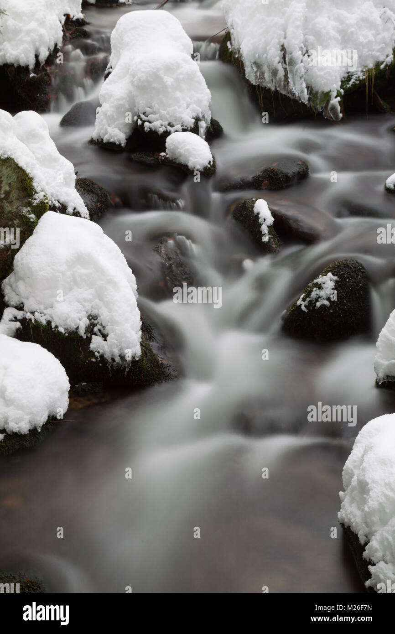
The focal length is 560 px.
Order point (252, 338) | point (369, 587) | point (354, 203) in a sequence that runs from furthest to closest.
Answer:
point (354, 203) → point (252, 338) → point (369, 587)

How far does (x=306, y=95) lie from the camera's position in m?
8.54

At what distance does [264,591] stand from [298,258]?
367 centimetres

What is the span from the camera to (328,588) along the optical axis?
2975mm

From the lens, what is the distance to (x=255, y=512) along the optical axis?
348 centimetres

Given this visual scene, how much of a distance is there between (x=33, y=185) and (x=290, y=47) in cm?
560

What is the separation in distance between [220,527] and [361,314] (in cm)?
256

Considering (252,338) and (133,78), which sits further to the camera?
(133,78)

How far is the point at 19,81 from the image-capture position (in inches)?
355

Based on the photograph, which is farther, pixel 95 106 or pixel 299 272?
pixel 95 106

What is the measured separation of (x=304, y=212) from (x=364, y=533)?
4.21m

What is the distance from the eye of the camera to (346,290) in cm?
508

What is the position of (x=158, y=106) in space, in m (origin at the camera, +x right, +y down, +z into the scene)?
(-0.52, -2.78, 7.35)

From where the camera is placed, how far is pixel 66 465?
146 inches

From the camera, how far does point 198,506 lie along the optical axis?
355 cm

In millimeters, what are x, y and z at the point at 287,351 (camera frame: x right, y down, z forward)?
(811, 314, 5004)

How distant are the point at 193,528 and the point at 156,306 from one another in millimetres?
2396

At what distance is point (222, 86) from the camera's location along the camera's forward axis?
9109 millimetres

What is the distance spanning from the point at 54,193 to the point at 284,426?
2773 millimetres

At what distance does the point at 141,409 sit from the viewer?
4242 mm

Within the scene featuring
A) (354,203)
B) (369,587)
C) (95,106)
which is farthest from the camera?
(95,106)

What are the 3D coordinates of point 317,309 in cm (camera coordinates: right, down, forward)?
(109, -7, 504)

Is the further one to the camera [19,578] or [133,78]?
[133,78]
